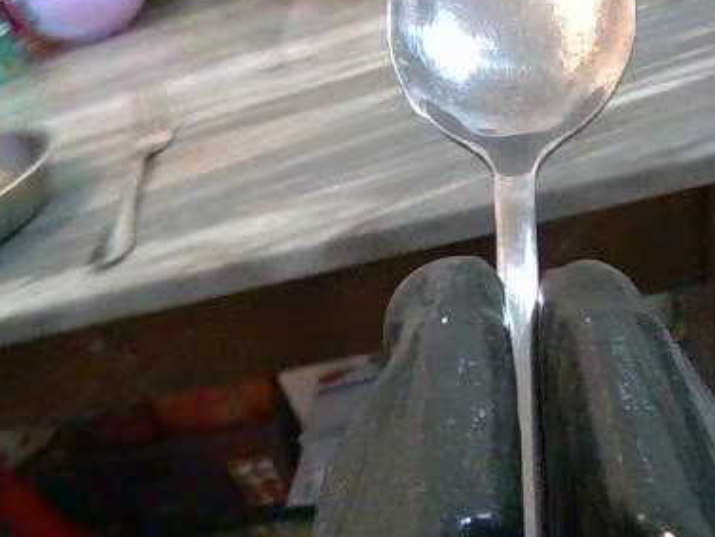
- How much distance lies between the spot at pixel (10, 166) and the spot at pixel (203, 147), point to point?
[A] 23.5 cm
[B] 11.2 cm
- [B] 11.2 cm
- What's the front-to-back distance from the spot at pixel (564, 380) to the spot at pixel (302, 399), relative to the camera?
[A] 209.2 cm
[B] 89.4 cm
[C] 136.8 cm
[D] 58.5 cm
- [B] 89.4 cm
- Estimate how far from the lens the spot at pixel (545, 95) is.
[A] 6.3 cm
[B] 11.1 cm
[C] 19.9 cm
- [B] 11.1 cm
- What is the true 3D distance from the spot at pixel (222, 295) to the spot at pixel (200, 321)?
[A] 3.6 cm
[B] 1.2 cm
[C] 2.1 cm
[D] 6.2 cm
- [A] 3.6 cm
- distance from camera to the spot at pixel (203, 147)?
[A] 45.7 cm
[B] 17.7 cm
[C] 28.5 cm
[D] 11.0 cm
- [A] 45.7 cm
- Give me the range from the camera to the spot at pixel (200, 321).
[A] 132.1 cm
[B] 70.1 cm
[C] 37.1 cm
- [C] 37.1 cm
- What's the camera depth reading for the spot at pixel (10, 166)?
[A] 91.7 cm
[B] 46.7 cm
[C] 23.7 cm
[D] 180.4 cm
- [B] 46.7 cm
